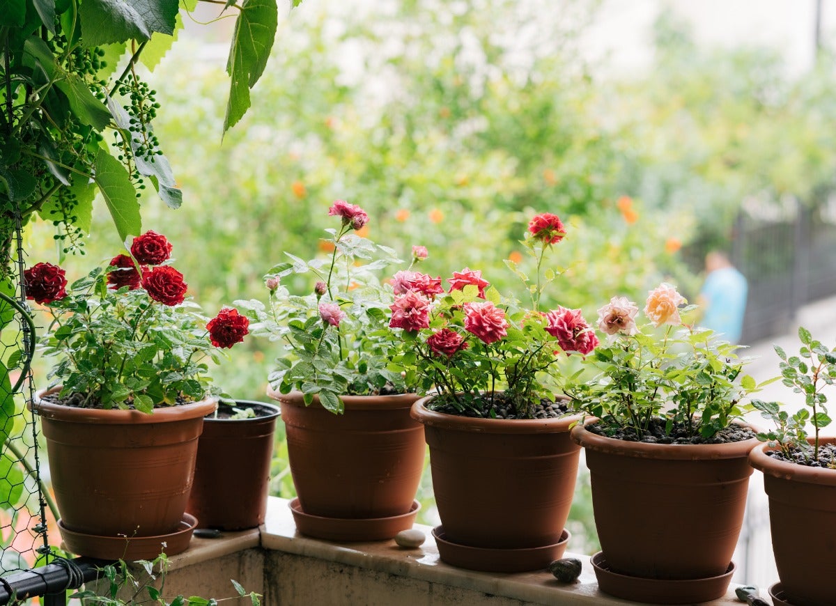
distance from the brown plastic plant pot located at (x=122, y=465) to the pot saucer located at (x=129, y=543) is roughly 0.09 m
From the viewpoint of this photo, the pot saucer located at (x=129, y=543) is 1.57 m away.
By my estimate, the terracotta flower pot located at (x=667, y=504) is 1.46 m from the camera.
The vector from the potted rose plant located at (x=496, y=414) to the pot rim located at (x=661, y=448) has a length of 0.22 m.
